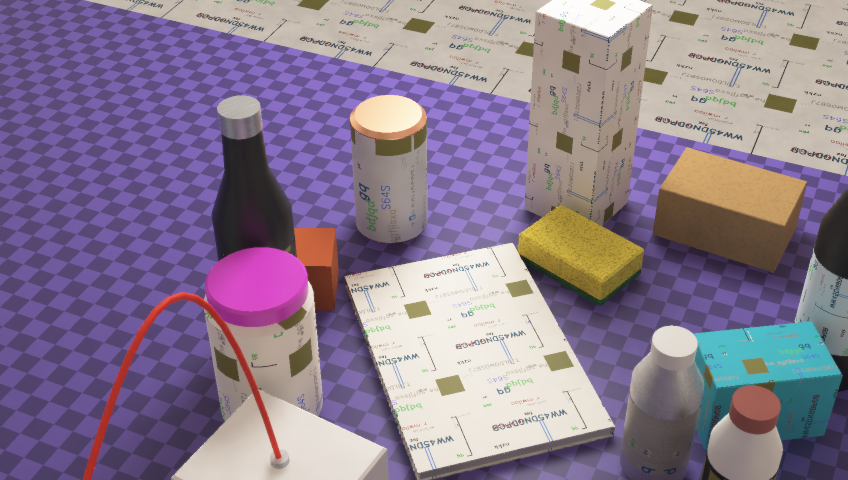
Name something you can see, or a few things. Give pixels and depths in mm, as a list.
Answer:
- box [773, 367]: 862 mm
- book [473, 362]: 945 mm

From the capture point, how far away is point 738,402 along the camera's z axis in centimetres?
75.4

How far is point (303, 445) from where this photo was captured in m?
0.803

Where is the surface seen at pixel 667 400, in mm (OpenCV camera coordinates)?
(165, 109, 805)

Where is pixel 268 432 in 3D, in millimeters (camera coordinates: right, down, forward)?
(-100, 124, 769)

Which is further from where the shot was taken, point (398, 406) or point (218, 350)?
point (398, 406)

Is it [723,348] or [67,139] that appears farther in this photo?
[67,139]

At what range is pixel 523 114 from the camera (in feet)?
4.062

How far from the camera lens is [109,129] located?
1222mm

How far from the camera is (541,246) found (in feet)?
3.373

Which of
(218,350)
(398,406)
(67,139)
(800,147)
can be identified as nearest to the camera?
(218,350)

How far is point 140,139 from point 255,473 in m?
0.525

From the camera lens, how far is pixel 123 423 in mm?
913

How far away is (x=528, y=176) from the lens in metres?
1.088

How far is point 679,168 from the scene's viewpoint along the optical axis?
1.072 meters

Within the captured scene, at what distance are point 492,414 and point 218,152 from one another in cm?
44.4

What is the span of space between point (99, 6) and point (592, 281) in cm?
74.7

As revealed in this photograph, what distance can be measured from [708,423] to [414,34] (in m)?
2.015
